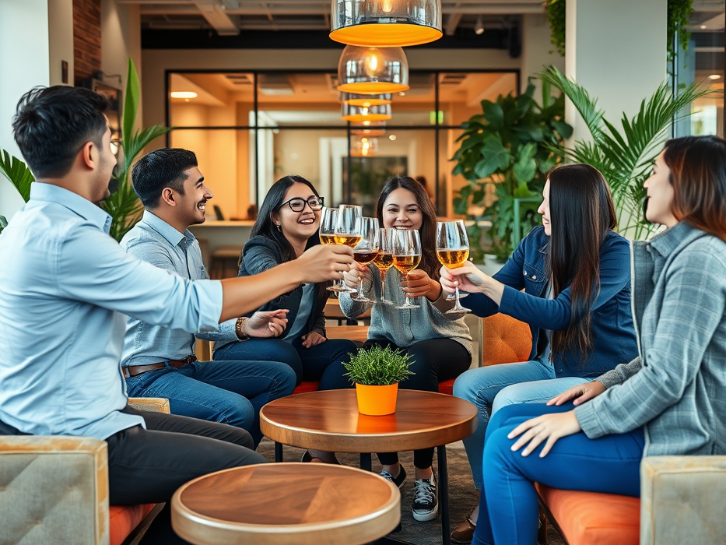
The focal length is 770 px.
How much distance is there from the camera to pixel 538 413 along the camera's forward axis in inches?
81.6

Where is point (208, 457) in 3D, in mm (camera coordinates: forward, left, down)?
(1811, 360, 431)

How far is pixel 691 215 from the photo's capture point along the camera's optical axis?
5.67 feet

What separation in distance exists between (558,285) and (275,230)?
1.38 meters

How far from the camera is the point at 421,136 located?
41.7ft

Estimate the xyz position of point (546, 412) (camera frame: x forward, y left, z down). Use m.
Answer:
(2.08, -0.49, 0.37)

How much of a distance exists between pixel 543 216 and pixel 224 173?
10644mm

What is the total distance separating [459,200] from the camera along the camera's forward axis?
27.8 feet

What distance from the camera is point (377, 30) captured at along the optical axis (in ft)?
10.2

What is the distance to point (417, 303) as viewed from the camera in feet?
10.5

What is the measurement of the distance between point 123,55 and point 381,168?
5060 mm

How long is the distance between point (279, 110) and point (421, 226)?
934 cm

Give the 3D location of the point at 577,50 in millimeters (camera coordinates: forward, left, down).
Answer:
(5560, -1544, -1592)

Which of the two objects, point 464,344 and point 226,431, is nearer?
point 226,431

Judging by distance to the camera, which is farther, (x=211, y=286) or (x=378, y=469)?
(x=378, y=469)

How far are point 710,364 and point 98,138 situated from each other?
146cm

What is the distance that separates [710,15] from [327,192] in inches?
310

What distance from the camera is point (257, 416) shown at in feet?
9.36

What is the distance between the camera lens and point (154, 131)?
16.7ft

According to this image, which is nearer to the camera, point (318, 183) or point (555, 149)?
point (555, 149)

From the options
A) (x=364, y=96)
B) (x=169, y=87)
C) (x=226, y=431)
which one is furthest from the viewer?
(x=169, y=87)

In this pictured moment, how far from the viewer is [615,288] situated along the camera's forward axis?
8.01 ft

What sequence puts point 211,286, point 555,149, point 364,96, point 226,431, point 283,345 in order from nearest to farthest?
point 211,286 < point 226,431 < point 283,345 < point 555,149 < point 364,96
